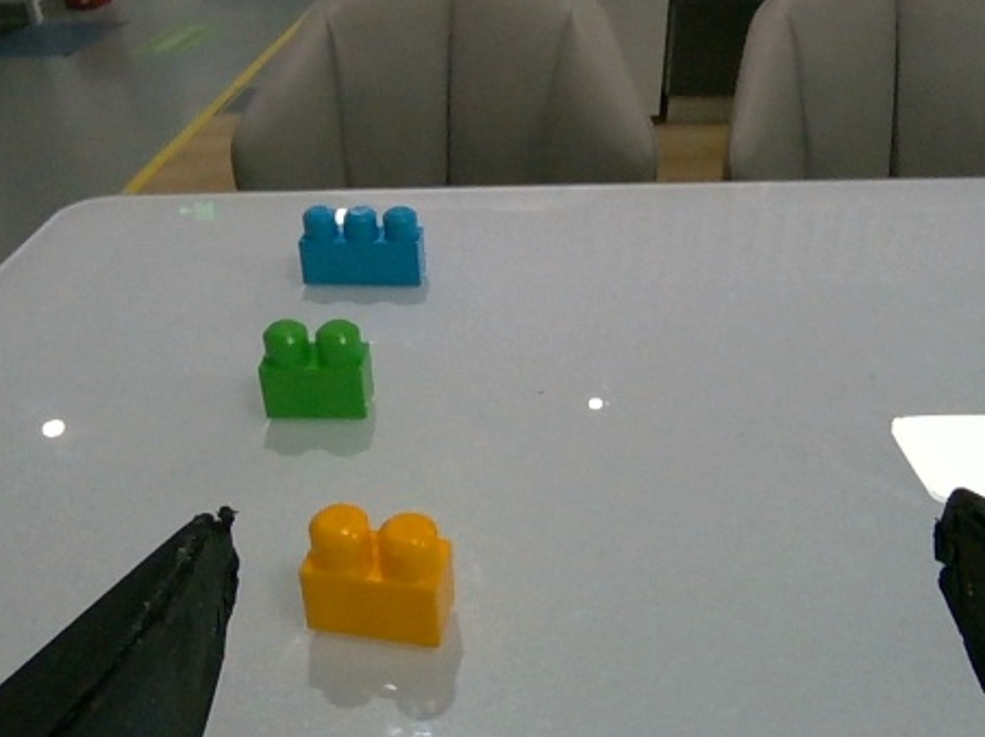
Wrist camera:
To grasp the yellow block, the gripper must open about seven centimetres.
